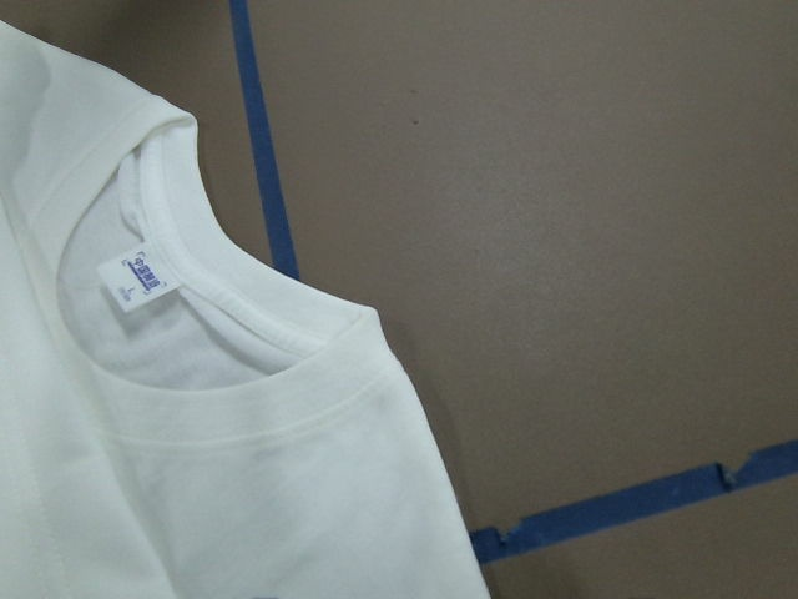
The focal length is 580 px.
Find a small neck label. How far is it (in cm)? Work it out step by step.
Location: (137, 277)
Edges: (110, 291), (164, 262)
Span in the image = √((164 - 110)² + (291 - 262)²) = 61 px
Physical span ≈ 2.5 cm
Depth = focal length × physical span / span in the image = 580 × 2.5 / 61 = 23.8 cm
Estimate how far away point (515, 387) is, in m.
0.209
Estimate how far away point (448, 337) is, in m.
0.221
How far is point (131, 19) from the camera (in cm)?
33.3
